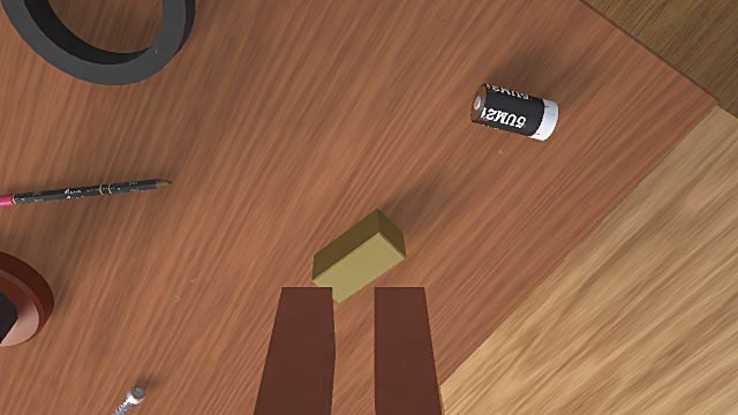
Q1. Estimate how far point (665, 262) lies from the pencil located at (82, 191) in the physical scene. No need to be exact.
A1. My estimate is 0.76 m.

Q2. Am I right that the bolt located at (130, 399) is closer to the camera than the pencil located at (82, 191), or not?
A2. Nope

Q3. For the block located at (359, 256) and point (180, 380), which is farther from the camera?
A3. It's point (180, 380).

Q4. camera to the battery located at (513, 112) distance pls
No need to be exact.
A4. About 0.34 m from the camera.

Q5. how far away is point (632, 409) from the camera in this shot
No need to be exact.
A5. The depth is 0.73 m.

Q6. how far between the battery located at (513, 112) and the bolt located at (130, 399)
No need to be exact.
A6. My estimate is 0.42 m.

Q7. Which is closer to where the photo was taken from, point (27, 156) or point (665, 262)?
A7. Point (27, 156), by the look of it.

Q8. Need depth of point (509, 170) from the camera. No need to be exact.
A8. Depth: 0.39 m.

